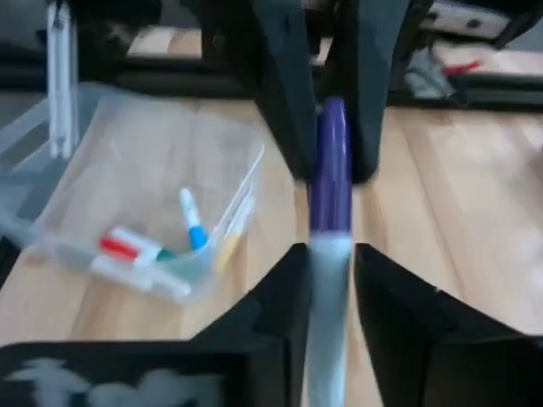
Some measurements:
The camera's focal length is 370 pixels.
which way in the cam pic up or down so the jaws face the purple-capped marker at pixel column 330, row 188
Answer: Up from the camera's view.
